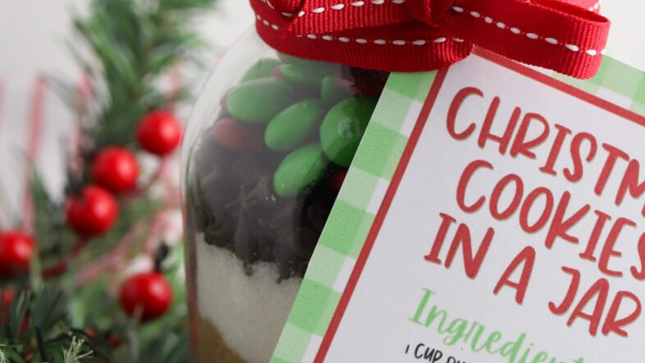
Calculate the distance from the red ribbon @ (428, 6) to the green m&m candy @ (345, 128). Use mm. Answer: 33
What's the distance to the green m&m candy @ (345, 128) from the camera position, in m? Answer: 0.298
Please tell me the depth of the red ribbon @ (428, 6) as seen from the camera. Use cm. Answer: 27.6
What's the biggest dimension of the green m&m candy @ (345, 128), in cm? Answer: 1.3
